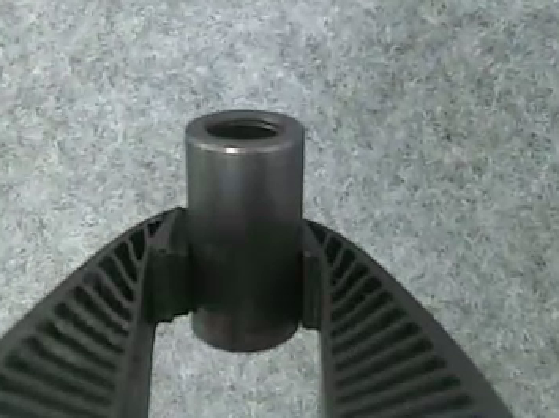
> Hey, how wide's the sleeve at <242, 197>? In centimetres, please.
Roughly 1.9 centimetres
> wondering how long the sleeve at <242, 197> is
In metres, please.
Roughly 0.042 metres
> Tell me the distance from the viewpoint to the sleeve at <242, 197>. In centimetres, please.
Roughly 11.6 centimetres
